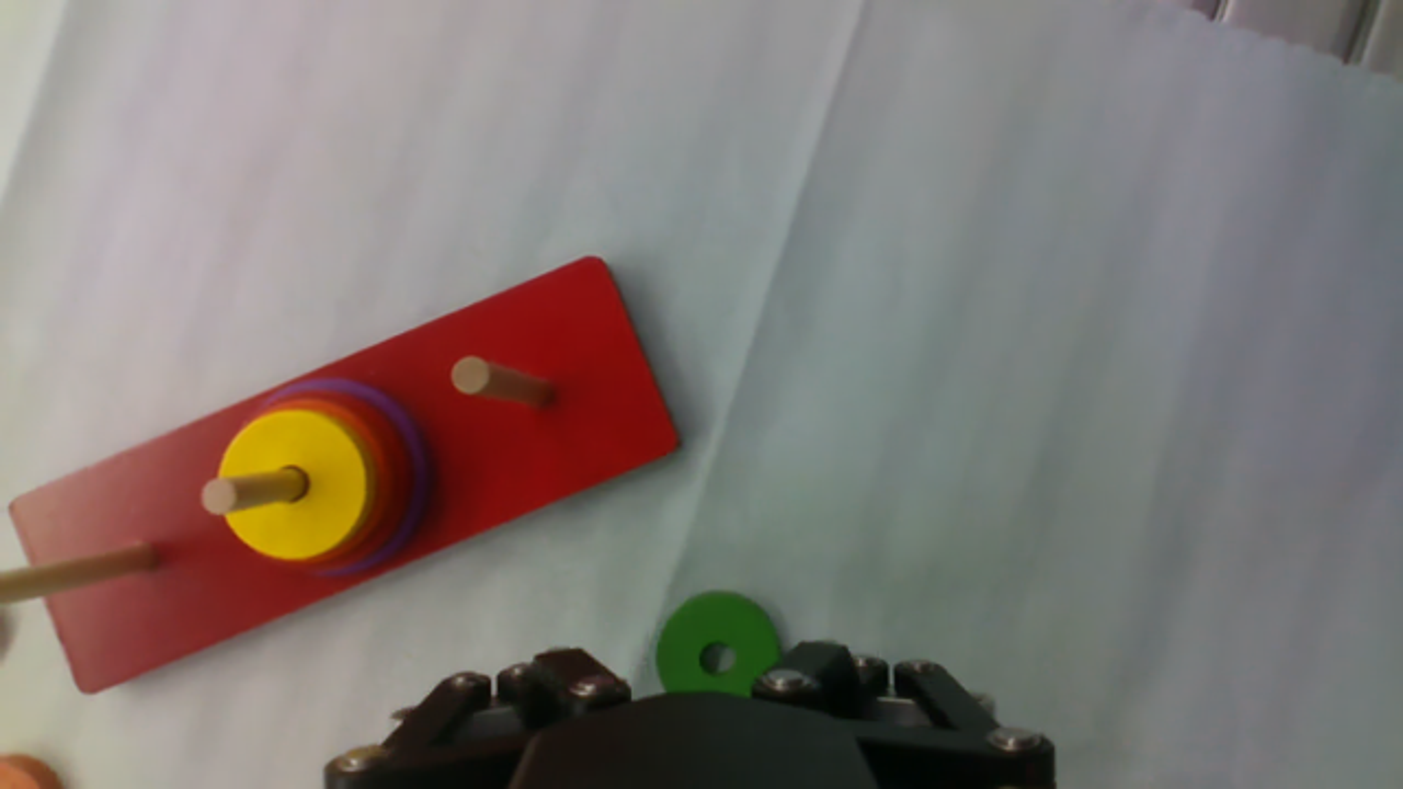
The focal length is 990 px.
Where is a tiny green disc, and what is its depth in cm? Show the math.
Position in the image: (717, 621)
Edge pixels: (659, 639), (779, 646)
Apparent span = sqrt((779 - 659)**2 + (646 - 639)**2) = 120 px
Physical span ~ 3.3 cm
Depth = focal length * physical span / apparent span = 990 * 3.3 / 120 = 27.2 cm
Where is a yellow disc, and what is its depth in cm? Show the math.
Position in the image: (299, 529)
Edge pixels: (297, 410), (297, 559)
Apparent span = 559 - 410 = 149 px
Physical span ~ 3.6 cm
Depth = focal length * physical span / apparent span = 990 * 3.6 / 149 = 23.9 cm
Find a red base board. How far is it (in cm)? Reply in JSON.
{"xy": [518, 456], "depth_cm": 26.9}
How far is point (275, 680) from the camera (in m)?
0.28
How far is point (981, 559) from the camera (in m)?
0.27
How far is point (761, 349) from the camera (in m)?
0.28
